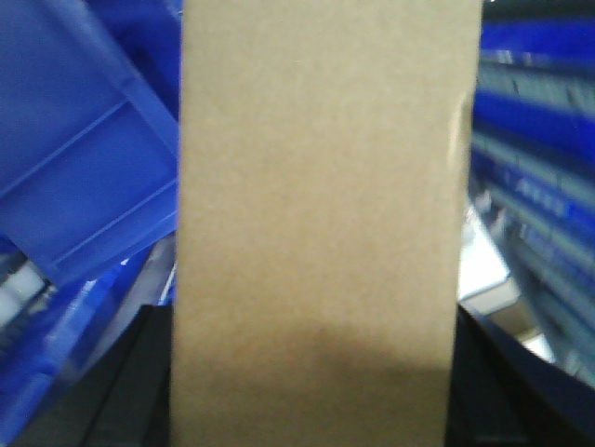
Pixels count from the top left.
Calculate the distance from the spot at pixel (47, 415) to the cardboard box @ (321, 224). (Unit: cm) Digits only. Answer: 5.1
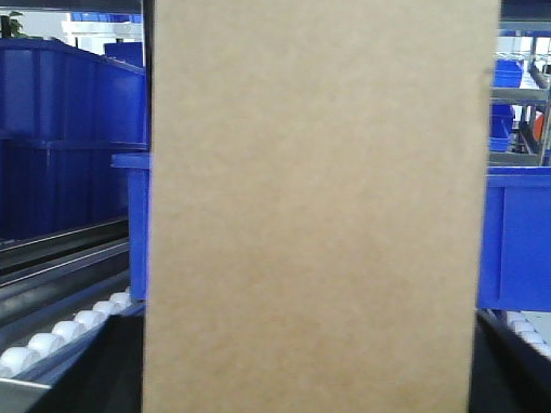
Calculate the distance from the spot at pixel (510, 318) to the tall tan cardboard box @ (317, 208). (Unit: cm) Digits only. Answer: 63.9
